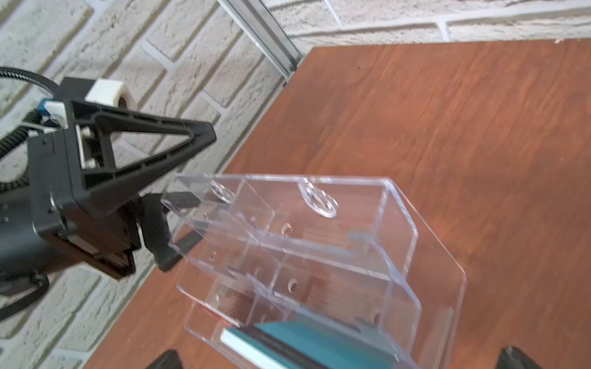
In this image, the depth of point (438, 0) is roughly 25.8 cm.
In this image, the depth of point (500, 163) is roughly 18.9 cm.
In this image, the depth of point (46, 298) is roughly 46.5 cm.
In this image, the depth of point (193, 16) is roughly 46.2 cm.
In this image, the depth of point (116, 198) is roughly 19.2 cm.
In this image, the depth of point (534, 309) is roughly 14.1 cm.
